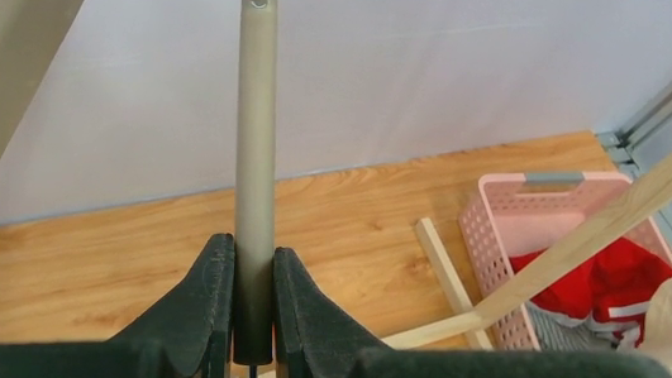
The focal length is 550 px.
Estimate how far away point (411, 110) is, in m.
0.65
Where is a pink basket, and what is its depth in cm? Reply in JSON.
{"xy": [528, 207], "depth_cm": 70.0}
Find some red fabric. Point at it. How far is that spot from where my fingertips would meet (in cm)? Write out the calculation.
Where the fingertips would meet: pixel (261, 256), depth ~ 14.9 cm
Red fabric: pixel (614, 283), depth ~ 59.8 cm
Ahead = object depth - fingertip depth = 59.8 - 14.9 = 44.9 cm
Right of the fingertips ~ 38.8 cm
Down from the fingertips ~ 8.6 cm
Straight-line distance = sqrt(ahead**2 + right**2 + down**2) = sqrt(44.9**2 + 38.8**2 + 8.6**2) = 60.0 cm
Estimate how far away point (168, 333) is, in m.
0.09
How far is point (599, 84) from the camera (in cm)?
71.2
